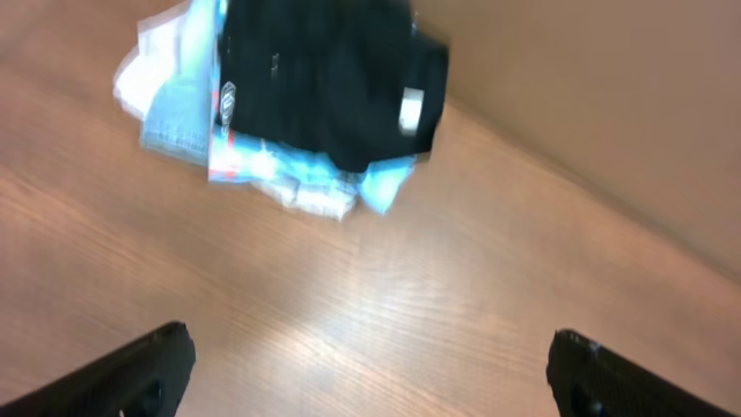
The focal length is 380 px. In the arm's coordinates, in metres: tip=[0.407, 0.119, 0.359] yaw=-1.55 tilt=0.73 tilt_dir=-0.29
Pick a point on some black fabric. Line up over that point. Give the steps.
Black fabric: pixel (325, 58)
Going straight down, the gripper lands at: (287, 306)
Gap right in the picture ≈ 0.014 m
Gap up in the picture ≈ 0.240 m
Picture right, in the arm's axes = (cos(yaw), sin(yaw)) = (cos(-1.55), sin(-1.55)) = (0.021, -1.000)
Picture up, in the arm's axes = (-sin(yaw), cos(yaw)) = (1.000, 0.021)
Move = gap right * picture right + gap up * picture up = 0.014 * (0.021, -1.000) + 0.240 * (1.000, 0.021) = (0.240, -0.009) m
Goal = tip + move = (0.407, 0.119) + (0.240, -0.009) = (0.647, 0.110) m
Length of the move = sqrt(0.240^2 + (-0.009)^2) = 0.240 m
Lined up to begin with (within 0.02 m)? 0.240 >= 0.02, so no
